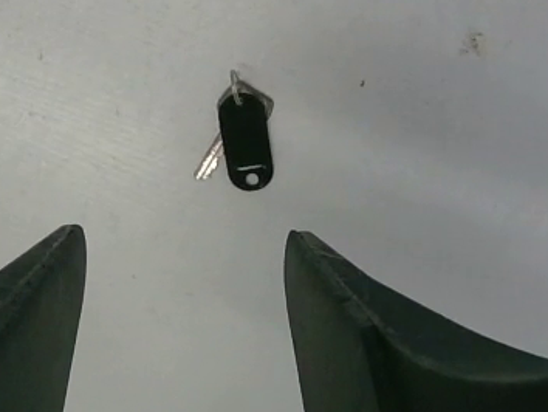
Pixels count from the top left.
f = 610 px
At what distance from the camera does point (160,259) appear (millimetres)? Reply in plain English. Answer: From the viewpoint of this photo, point (160,259) is 316 mm away.
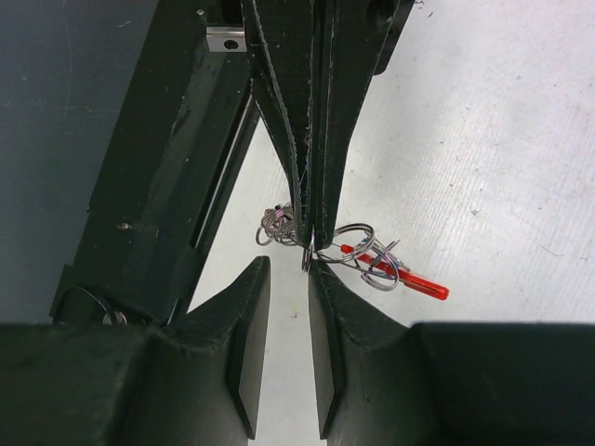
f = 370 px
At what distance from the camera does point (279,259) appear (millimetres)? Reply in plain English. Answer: From the viewpoint of this photo, point (279,259) is 362 mm away.
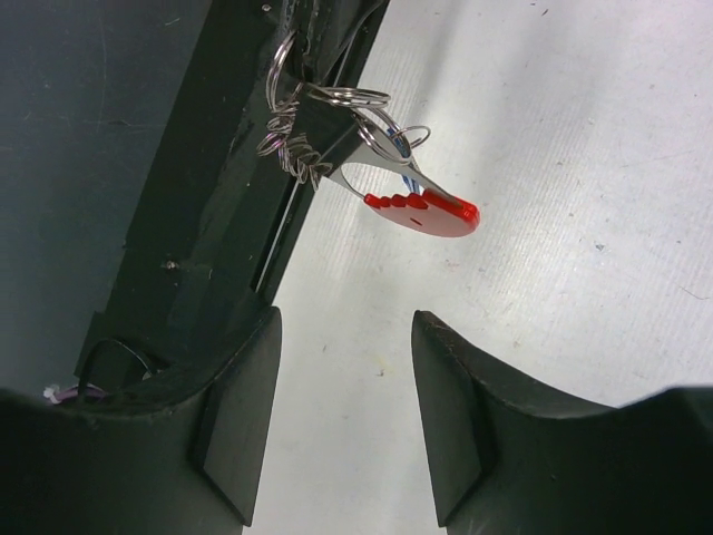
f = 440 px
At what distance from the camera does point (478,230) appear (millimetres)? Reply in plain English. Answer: From the viewpoint of this photo, point (478,230) is 341 mm away.
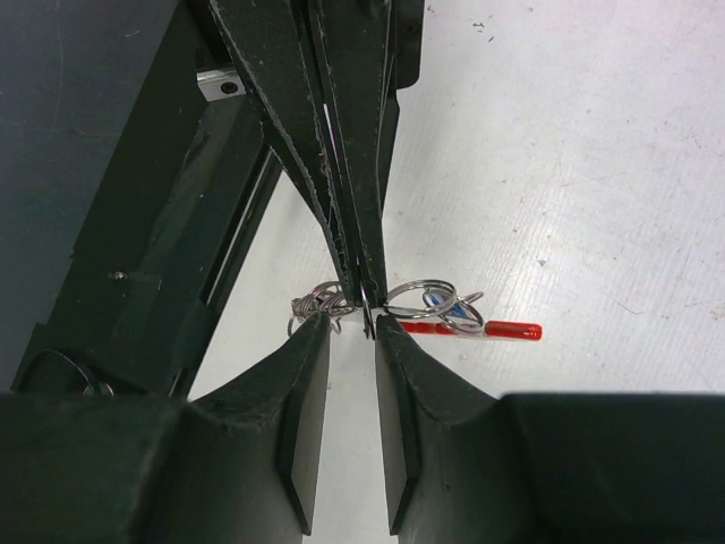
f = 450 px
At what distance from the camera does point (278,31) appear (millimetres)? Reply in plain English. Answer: From the viewpoint of this photo, point (278,31) is 104 mm away.
